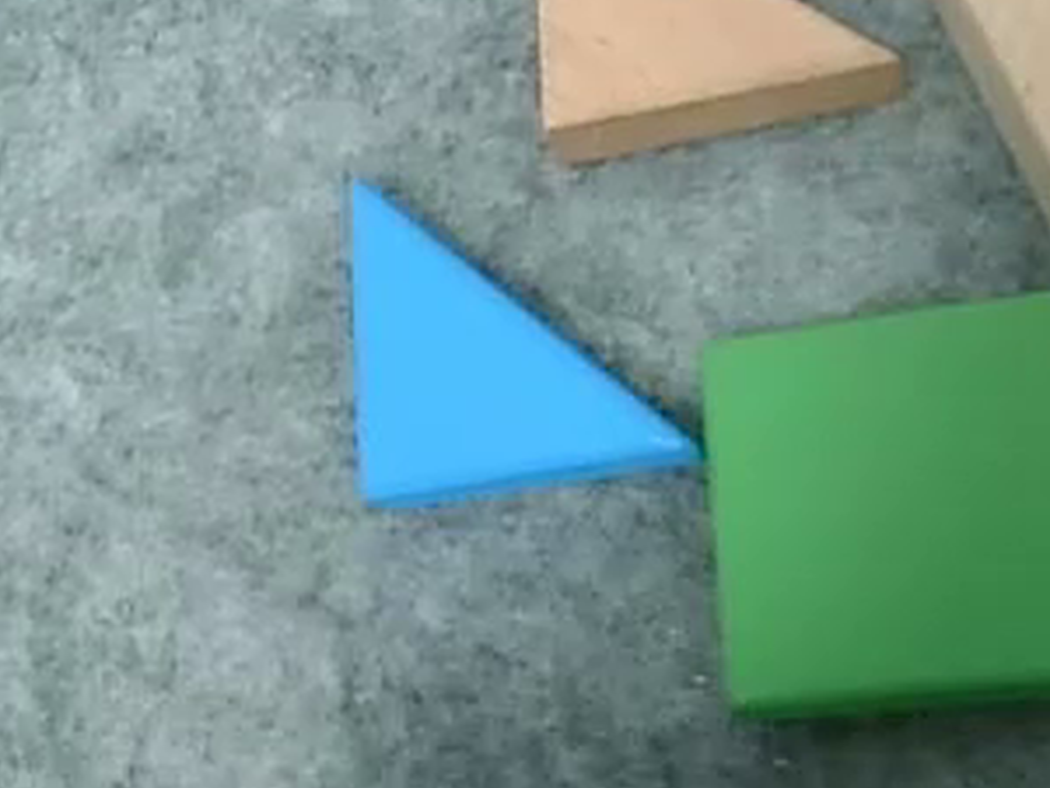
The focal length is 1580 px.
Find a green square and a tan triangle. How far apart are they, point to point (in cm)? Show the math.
Green square: pixel (925, 534), depth ≈ 12.6 cm
Tan triangle: pixel (670, 43), depth ≈ 14.6 cm
Gap in the image plane ≈ 4.9 cm
Depth gap = 14.6 − 12.6 = 2.0 cm
Total distance = √(gap in the image plane² + depth gap²) = √(4.9² + 2.0²) = 5.3 cm
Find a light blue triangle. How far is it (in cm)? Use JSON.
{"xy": [474, 401], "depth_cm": 14.3}
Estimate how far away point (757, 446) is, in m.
0.13
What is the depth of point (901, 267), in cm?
13.8
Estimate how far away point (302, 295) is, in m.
0.15
